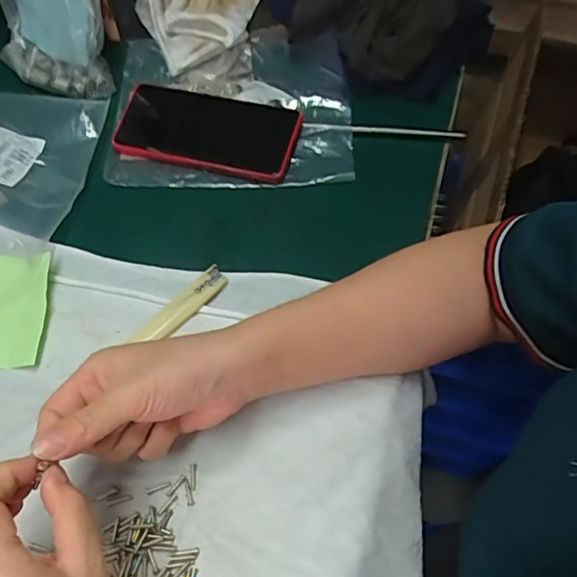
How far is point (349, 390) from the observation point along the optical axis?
359 mm

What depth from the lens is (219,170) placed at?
48.0 cm

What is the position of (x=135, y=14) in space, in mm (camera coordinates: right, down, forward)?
(-160, -276, 566)

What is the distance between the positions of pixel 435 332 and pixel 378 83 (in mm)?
284

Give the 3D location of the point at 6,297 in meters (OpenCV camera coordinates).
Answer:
(-0.223, 0.008, 0.393)

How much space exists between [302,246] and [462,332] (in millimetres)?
198

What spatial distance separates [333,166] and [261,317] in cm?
21.9

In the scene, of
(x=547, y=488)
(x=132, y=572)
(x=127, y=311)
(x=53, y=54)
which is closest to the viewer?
(x=547, y=488)

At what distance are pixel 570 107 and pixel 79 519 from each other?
76.3 centimetres

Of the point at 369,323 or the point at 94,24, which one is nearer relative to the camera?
the point at 369,323

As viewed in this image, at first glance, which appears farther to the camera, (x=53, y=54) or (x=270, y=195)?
(x=53, y=54)

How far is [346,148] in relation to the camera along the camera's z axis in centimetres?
49.9

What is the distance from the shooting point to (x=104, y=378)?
278 millimetres

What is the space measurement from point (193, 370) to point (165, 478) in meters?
0.097

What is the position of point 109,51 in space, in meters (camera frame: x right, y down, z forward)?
(-0.195, -0.248, 0.582)

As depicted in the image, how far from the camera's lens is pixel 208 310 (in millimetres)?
398

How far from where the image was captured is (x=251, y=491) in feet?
1.036

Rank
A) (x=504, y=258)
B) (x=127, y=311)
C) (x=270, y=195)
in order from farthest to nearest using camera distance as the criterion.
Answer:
(x=270, y=195)
(x=127, y=311)
(x=504, y=258)

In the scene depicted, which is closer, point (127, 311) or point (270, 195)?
point (127, 311)

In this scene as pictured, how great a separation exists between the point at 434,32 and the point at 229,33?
189 millimetres

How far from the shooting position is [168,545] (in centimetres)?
29.9

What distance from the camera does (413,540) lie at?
1.104 feet

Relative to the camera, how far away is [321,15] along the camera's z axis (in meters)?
0.536
